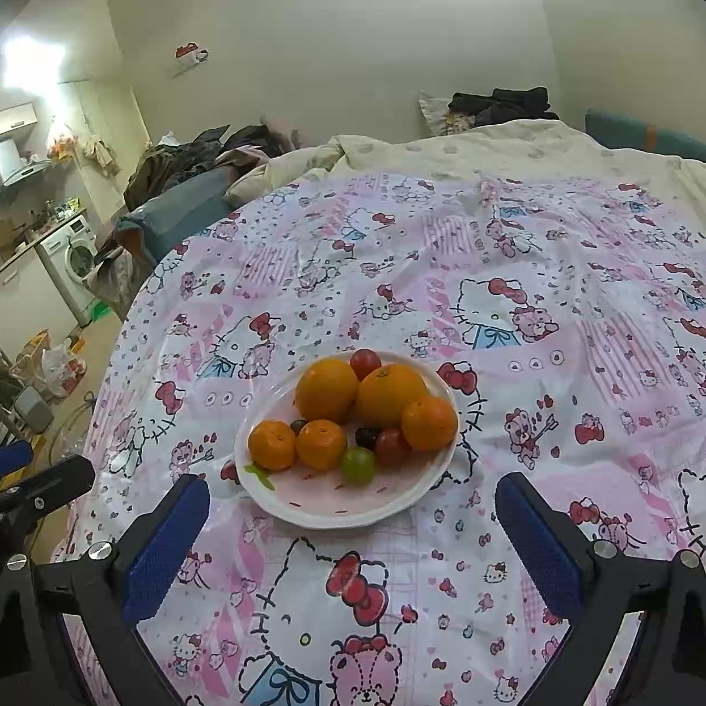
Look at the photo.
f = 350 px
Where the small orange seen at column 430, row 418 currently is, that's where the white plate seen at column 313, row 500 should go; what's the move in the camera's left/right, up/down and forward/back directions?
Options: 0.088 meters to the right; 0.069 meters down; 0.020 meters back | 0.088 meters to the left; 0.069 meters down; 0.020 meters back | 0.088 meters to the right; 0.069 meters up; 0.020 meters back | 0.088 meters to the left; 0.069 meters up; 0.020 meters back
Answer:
0.088 meters to the right; 0.069 meters up; 0.020 meters back
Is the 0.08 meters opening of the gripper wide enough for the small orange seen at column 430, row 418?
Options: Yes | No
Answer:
Yes
